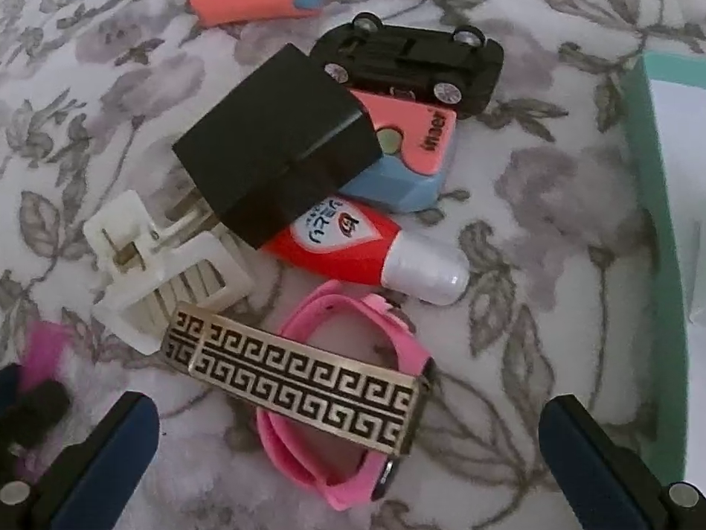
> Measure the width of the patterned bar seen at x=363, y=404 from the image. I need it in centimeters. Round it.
around 2cm
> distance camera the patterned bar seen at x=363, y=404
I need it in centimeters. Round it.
around 10cm
